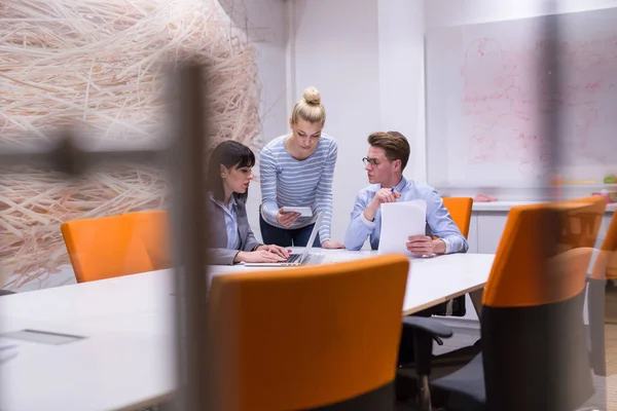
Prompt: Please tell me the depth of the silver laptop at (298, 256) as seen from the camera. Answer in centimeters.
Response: Looking through the camera, the silver laptop at (298, 256) is about 454.1 cm away.

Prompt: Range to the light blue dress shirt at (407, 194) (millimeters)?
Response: Seen from the camera, the light blue dress shirt at (407, 194) lies at a depth of 4875 mm.

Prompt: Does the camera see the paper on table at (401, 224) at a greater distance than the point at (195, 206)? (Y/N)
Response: Y

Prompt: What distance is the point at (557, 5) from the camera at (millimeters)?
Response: The camera sees the point at (557, 5) at a depth of 2393 mm.

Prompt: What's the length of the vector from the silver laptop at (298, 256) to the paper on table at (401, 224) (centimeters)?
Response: The direct distance between the silver laptop at (298, 256) and the paper on table at (401, 224) works out to 50.8 cm.

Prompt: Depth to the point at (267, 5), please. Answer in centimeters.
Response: The camera sees the point at (267, 5) at a depth of 708.1 cm.

